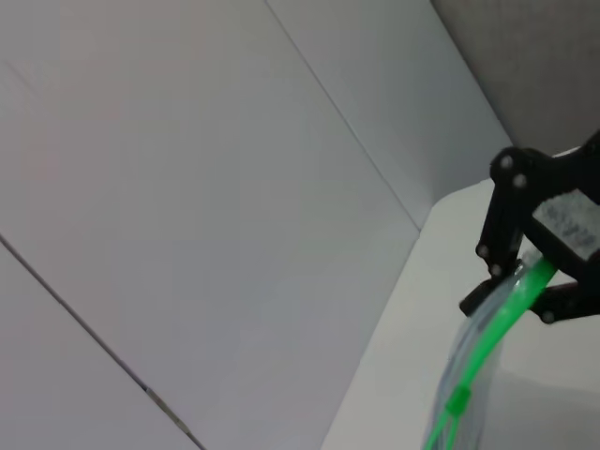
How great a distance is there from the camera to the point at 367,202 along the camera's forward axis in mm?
549

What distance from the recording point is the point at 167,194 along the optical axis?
42.2cm

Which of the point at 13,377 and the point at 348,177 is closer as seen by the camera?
the point at 13,377

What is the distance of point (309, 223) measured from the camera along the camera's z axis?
50.2 cm

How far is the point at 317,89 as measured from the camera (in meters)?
0.523

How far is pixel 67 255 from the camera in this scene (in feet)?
1.237

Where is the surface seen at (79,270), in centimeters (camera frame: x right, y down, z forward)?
(-14.2, 2.8, 38.0)

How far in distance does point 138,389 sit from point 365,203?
26.7 centimetres

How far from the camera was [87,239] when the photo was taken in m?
0.386

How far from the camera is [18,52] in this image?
0.368 m

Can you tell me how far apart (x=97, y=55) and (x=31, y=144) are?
0.258ft

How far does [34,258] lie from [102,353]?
3.06 inches

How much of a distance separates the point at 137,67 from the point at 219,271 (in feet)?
0.533

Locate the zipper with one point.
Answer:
(496,329)

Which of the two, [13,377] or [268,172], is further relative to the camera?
[268,172]

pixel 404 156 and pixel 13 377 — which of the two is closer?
pixel 13 377

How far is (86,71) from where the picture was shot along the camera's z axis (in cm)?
39.2

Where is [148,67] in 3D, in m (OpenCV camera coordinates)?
(-0.106, -0.117, 0.422)
